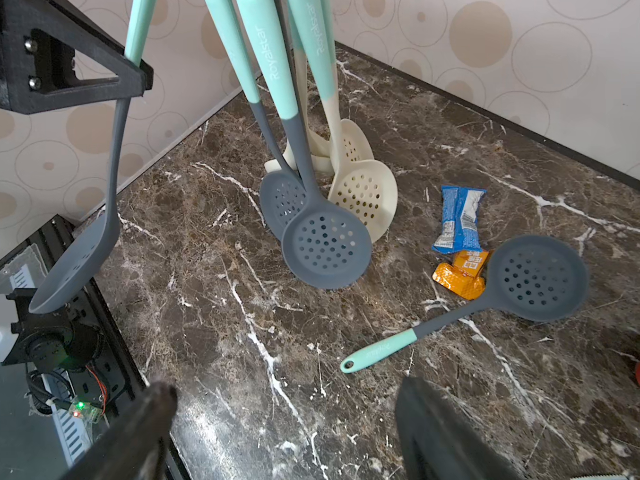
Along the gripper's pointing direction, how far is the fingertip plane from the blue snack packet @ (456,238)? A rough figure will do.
13 inches
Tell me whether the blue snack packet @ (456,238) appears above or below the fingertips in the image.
above
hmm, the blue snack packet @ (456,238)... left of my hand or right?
right
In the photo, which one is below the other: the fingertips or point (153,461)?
point (153,461)
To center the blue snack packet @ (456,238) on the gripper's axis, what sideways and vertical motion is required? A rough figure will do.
right by 9 inches / down by 6 inches
